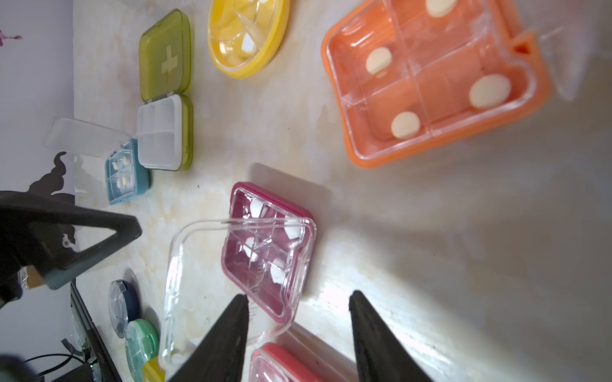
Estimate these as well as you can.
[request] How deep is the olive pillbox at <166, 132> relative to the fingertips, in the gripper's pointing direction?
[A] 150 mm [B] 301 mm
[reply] A
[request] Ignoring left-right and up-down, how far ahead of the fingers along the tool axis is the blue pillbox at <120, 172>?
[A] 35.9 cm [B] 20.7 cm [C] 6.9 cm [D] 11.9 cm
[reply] B
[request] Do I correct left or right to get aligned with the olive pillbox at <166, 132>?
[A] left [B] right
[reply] A
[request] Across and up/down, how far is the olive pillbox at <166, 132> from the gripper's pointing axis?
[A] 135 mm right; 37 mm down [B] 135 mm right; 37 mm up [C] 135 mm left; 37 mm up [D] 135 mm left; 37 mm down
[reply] C
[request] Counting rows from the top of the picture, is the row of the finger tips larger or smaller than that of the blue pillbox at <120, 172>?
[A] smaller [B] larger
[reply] B
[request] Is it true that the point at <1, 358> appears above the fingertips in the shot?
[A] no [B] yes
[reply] A
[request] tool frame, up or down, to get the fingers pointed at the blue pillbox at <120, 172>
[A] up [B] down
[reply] B
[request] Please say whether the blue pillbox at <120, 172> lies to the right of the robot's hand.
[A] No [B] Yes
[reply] A
